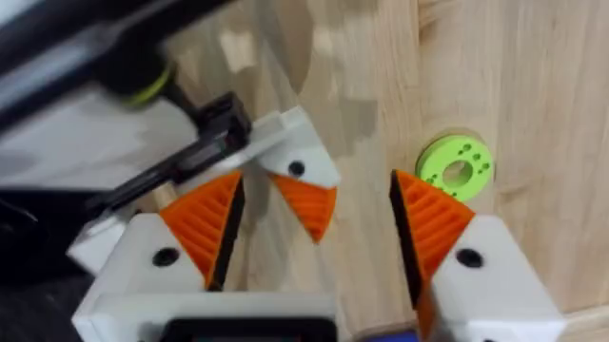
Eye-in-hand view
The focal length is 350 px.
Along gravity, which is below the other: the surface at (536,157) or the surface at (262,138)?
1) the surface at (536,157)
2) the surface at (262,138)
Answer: 1
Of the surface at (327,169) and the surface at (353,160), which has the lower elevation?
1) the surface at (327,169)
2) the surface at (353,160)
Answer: 2
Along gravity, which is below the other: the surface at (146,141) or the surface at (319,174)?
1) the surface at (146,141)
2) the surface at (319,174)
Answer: 2
